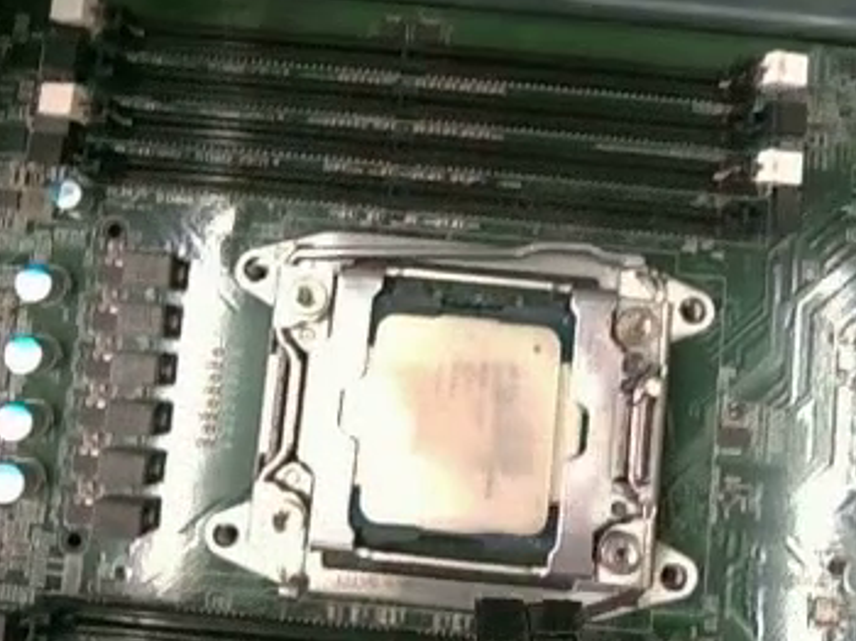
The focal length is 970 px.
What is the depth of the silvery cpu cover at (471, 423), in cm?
19.9
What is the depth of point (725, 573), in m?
0.203
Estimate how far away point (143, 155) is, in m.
0.210
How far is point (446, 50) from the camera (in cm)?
21.2
